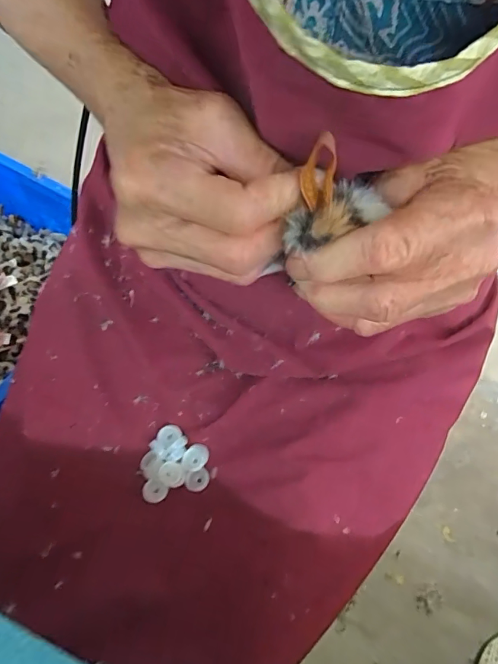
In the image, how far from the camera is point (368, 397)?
30.6 centimetres

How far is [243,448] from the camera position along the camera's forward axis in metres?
0.323

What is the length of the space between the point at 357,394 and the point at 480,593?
0.730 meters

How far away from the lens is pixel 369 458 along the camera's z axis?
30.5 cm

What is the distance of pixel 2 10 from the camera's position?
26.1 cm

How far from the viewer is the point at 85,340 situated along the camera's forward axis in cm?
32.4

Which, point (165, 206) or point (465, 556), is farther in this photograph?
point (465, 556)

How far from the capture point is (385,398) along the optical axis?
0.306 meters

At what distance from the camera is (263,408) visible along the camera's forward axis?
32.5 centimetres

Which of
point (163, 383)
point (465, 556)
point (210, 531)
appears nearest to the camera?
point (210, 531)

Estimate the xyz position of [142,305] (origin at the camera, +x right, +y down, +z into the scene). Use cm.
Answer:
(-8.2, -2.1, 34.1)

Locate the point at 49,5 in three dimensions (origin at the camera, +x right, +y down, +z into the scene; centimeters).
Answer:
(-10.9, -17.9, 24.2)

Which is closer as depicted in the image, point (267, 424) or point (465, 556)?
point (267, 424)

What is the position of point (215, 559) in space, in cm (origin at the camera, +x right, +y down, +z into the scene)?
(-2.2, 15.0, 29.1)

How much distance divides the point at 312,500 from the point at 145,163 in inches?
9.05

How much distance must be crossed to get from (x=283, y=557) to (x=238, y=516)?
0.039 metres

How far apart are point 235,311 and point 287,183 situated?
0.540 ft

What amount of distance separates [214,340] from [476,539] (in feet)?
2.573

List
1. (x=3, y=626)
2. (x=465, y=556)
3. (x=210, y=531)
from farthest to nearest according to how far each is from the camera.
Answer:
(x=465, y=556)
(x=210, y=531)
(x=3, y=626)

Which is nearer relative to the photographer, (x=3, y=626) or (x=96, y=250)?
(x=3, y=626)

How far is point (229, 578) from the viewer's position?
284mm

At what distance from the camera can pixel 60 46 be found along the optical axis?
0.248 metres

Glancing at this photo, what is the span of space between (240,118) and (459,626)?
91.4 centimetres
